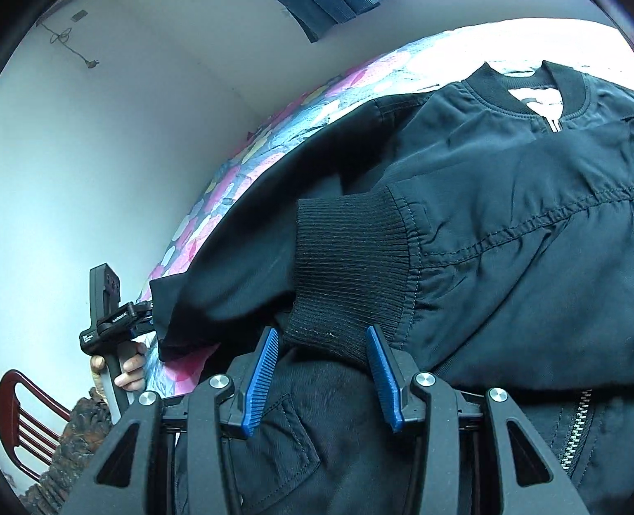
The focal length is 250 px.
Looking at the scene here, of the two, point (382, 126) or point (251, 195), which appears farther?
point (382, 126)

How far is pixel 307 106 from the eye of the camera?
587mm

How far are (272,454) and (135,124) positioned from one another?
3.879 ft

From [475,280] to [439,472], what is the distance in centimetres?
9.5

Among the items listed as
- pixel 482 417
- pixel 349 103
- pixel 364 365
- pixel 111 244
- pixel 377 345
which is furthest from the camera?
pixel 111 244

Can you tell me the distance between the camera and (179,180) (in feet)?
2.992

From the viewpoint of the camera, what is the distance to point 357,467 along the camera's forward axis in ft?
0.297

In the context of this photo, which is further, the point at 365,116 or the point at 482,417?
the point at 365,116

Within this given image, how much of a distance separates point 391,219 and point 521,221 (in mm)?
76

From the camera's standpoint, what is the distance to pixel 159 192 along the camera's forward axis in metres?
0.867

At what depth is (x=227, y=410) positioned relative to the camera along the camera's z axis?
65mm

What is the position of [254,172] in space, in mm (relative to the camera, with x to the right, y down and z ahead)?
(-132, -180, 510)

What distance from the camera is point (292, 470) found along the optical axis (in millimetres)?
106

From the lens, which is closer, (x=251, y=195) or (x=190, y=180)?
(x=251, y=195)

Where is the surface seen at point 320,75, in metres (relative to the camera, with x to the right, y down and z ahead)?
(0.009, -0.683, 0.788)

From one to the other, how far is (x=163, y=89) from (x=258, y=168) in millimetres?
855

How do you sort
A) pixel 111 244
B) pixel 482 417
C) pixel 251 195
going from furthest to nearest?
pixel 111 244 → pixel 251 195 → pixel 482 417

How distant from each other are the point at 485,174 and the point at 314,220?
0.374 ft

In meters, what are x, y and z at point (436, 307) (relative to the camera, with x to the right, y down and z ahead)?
(0.059, 0.024, 0.114)

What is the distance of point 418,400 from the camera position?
2.62 inches

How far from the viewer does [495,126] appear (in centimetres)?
15.9

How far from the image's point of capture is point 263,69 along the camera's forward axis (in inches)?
33.38

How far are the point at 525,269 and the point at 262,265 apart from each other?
0.161 meters
